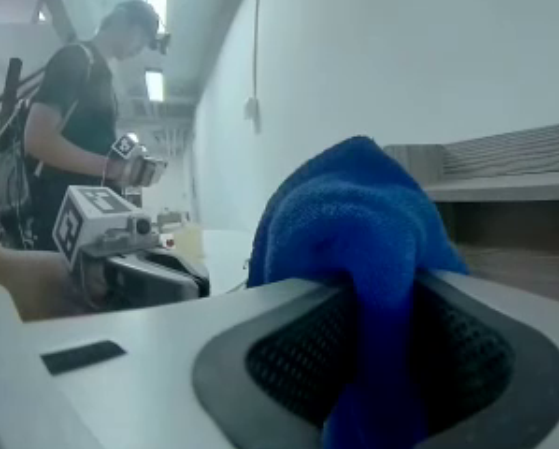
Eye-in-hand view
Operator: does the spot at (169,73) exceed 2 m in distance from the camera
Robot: yes
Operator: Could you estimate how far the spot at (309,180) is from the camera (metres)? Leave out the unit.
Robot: 0.12
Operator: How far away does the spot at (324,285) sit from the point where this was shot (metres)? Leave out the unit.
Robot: 0.10
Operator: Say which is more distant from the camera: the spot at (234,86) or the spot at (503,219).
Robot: spot at (234,86)
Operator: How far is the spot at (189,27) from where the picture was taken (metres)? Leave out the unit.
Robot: 2.66
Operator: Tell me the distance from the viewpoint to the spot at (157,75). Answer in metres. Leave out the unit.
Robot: 3.48
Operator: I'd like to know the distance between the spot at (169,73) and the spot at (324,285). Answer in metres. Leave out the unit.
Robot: 4.68
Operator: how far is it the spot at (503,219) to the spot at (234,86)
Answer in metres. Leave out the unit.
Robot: 1.76
